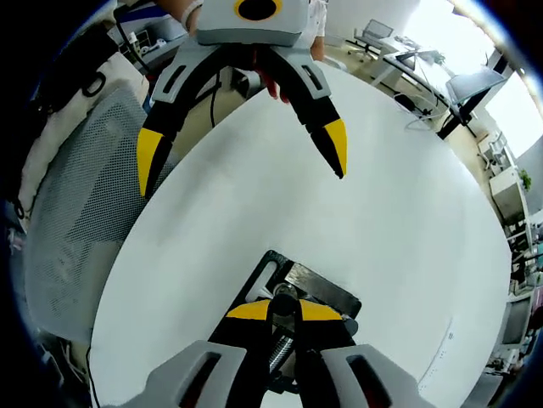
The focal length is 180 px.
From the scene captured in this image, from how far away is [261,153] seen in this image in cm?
24.9

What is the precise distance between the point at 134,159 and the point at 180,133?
46.90 inches

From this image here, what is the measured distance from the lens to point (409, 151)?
0.28 metres

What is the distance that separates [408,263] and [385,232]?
6.6 centimetres

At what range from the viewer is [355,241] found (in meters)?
0.22

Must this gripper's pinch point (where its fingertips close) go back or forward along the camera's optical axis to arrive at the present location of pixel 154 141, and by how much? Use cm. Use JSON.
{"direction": "back", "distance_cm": 3.2}

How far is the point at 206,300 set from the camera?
184 millimetres

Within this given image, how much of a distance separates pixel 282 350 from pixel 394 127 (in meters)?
0.45

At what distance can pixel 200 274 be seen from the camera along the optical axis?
19.2 cm

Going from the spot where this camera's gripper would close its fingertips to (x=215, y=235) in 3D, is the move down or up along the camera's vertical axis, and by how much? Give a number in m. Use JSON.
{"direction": "up", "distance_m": 0.038}

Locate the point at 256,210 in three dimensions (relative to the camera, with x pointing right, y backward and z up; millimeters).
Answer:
(-28, -222, 6)

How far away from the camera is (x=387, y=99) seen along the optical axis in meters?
0.34

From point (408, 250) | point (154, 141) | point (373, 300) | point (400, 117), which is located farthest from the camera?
point (400, 117)

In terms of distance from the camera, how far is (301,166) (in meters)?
0.25

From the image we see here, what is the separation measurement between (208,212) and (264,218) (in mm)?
72

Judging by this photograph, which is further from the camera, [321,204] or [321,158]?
[321,158]

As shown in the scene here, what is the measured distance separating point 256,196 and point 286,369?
0.692 ft

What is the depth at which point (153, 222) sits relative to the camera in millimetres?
206

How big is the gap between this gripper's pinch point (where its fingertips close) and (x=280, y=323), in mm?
43

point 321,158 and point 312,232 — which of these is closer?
point 312,232

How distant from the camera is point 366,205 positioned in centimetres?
23.7

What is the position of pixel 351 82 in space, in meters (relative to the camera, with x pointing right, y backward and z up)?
(0.190, -0.348, 0.349)

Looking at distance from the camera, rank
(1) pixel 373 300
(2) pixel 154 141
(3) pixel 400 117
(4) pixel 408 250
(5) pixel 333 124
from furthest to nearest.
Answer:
(3) pixel 400 117, (4) pixel 408 250, (1) pixel 373 300, (5) pixel 333 124, (2) pixel 154 141

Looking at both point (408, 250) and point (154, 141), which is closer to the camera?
point (154, 141)

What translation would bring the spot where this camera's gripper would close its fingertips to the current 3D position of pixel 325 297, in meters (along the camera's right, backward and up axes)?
(0.040, -0.028, -0.015)

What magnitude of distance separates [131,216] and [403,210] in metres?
0.45

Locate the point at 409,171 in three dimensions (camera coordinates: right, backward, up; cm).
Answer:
(24.5, -26.7, 8.3)
